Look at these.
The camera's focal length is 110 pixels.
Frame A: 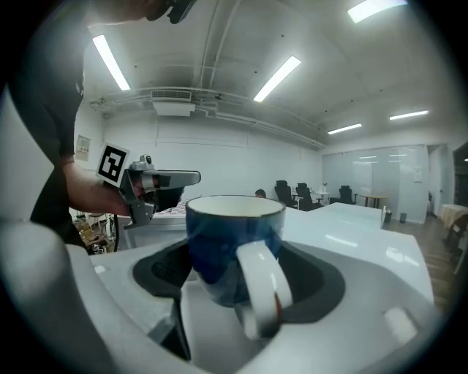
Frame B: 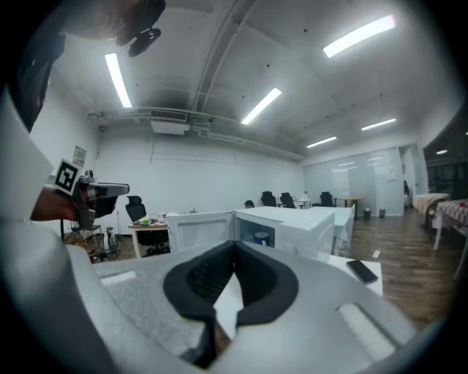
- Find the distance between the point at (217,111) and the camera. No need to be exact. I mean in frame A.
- Roughly 2.5 m.
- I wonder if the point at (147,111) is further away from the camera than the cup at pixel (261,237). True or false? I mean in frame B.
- True.
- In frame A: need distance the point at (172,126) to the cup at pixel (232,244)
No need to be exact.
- Roughly 3.6 m.
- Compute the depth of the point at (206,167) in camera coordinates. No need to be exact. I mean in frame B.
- Roughly 3.5 m.
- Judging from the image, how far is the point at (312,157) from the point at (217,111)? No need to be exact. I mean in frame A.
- Roughly 4.8 m.
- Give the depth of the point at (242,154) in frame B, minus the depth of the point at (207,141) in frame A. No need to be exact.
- 1.1 m.
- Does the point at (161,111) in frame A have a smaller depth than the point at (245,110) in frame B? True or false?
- True.
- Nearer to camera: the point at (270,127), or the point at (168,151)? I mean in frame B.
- The point at (168,151).
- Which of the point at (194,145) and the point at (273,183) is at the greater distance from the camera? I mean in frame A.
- The point at (273,183).
